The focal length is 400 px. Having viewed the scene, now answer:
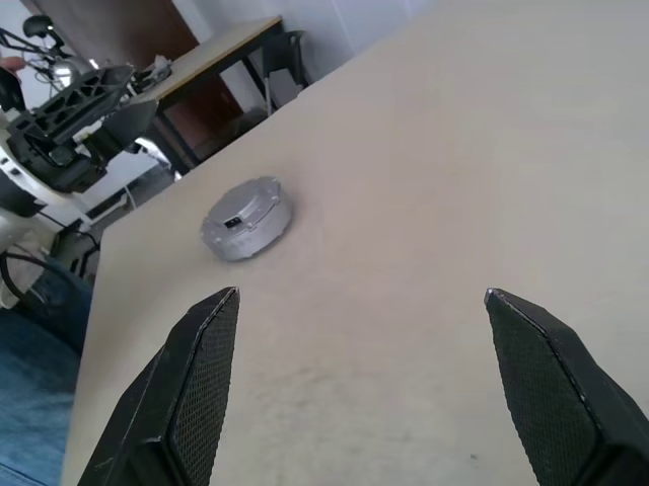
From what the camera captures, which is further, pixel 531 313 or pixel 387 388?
pixel 387 388

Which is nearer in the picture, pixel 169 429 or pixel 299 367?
pixel 169 429

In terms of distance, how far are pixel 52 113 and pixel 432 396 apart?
0.930ft

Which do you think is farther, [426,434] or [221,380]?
[426,434]

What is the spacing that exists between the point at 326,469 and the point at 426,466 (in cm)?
4.8

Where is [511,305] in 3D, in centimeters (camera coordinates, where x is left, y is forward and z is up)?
(-4.4, 9.2, -1.5)

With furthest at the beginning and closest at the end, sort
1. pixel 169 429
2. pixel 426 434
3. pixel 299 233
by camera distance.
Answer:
1. pixel 299 233
2. pixel 426 434
3. pixel 169 429

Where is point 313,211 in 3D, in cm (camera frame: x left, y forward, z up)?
(0.7, 35.5, 2.5)

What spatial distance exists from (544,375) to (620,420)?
0.60 inches

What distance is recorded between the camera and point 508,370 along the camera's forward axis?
9.2 cm

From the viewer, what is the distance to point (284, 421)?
209 mm

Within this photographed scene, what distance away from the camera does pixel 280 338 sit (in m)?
0.26

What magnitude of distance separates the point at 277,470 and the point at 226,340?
132 millimetres

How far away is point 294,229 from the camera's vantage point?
348 mm

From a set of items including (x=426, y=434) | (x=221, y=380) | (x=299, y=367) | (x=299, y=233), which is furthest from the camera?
(x=299, y=233)

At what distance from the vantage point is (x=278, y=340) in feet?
0.84

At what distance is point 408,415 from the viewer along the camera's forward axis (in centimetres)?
17.8

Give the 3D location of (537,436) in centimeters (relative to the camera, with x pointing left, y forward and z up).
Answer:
(-4.3, 7.8, -3.9)

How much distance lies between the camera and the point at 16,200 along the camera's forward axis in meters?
0.27

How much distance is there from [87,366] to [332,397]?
10.27 inches

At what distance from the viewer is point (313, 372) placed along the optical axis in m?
0.23

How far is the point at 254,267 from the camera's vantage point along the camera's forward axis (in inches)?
13.12

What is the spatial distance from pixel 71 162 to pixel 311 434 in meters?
0.23
